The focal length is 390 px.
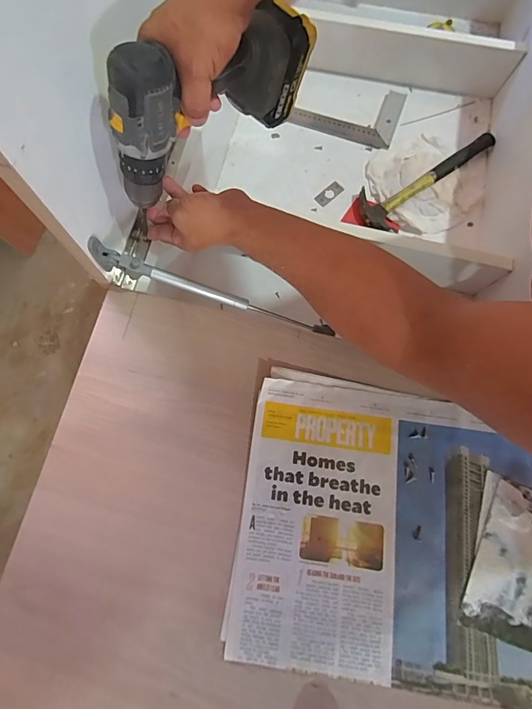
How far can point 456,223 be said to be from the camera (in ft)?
2.27

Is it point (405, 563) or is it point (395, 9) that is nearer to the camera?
point (405, 563)

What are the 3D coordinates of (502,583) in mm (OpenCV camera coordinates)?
(230, 221, 411)

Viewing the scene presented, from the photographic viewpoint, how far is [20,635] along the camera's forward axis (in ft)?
1.26

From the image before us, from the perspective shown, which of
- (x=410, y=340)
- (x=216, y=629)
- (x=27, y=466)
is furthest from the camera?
(x=27, y=466)

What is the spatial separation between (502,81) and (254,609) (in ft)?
3.16

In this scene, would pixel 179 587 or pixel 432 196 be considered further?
pixel 432 196

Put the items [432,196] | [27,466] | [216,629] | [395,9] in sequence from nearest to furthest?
1. [216,629]
2. [432,196]
3. [395,9]
4. [27,466]

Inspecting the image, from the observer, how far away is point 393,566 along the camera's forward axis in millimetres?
410

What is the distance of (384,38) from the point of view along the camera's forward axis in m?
0.67

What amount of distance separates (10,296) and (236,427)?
119.9 cm

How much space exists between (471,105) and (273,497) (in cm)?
82.7

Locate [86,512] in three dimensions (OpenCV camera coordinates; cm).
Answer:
(-19.0, 16.3, 41.1)

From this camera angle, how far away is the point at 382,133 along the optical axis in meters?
0.73

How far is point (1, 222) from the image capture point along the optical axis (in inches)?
43.45

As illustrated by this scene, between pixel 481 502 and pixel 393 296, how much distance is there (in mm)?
245

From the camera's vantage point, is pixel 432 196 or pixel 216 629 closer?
pixel 216 629

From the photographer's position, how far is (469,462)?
0.43 metres

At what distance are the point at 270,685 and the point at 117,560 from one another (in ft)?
0.60

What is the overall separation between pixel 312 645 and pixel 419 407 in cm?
25.7

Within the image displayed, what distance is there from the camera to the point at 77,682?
0.37 m

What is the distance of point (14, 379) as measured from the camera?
1.20m

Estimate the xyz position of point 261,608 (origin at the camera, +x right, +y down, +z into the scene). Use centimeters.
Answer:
(-0.6, 24.3, 39.5)
